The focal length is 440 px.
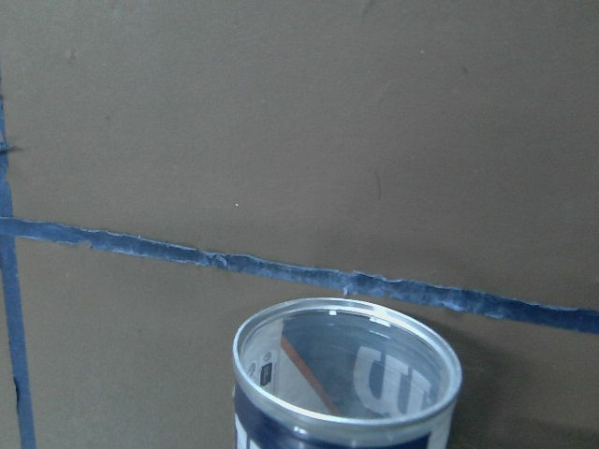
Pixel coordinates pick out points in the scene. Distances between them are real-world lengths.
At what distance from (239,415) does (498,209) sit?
0.12 metres

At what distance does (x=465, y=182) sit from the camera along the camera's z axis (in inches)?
6.54

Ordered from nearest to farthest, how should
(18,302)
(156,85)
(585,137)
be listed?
(585,137)
(156,85)
(18,302)

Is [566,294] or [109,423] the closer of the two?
[566,294]

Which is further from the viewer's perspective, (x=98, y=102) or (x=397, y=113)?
(x=98, y=102)

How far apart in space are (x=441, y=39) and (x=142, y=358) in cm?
19.4

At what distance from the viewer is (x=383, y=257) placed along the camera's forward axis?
0.18 meters

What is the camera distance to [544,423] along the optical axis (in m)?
0.18

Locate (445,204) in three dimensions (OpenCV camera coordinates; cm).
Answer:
(5.6, -0.9, 16.9)

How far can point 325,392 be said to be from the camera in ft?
0.60

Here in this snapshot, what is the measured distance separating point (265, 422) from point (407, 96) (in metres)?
0.12

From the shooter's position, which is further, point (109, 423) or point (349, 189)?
point (109, 423)

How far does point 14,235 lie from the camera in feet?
0.70

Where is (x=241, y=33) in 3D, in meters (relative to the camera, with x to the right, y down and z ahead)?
(-0.022, -0.075, 0.169)

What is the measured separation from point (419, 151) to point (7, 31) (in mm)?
183

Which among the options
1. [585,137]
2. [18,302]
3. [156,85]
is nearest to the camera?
[585,137]

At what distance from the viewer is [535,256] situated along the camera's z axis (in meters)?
0.17

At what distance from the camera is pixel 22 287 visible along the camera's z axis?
0.721 feet

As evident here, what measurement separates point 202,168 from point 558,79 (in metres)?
0.14

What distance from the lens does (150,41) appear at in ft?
0.58

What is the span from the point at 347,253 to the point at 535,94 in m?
0.09

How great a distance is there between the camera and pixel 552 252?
16.6 centimetres

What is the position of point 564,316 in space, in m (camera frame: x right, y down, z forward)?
(0.104, 0.035, 0.171)
